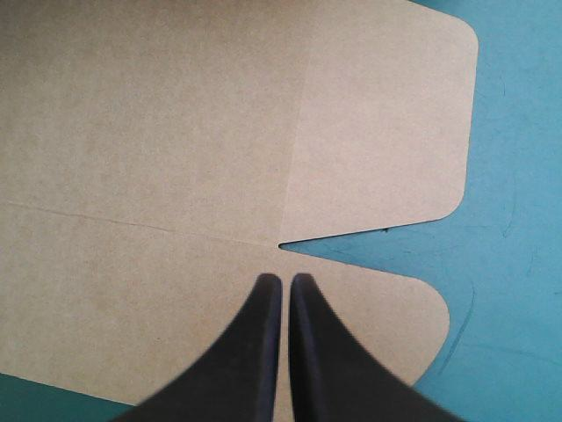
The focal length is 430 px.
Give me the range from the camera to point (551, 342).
8.8 inches
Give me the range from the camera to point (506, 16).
10.2 inches
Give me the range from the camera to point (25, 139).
11.2 inches
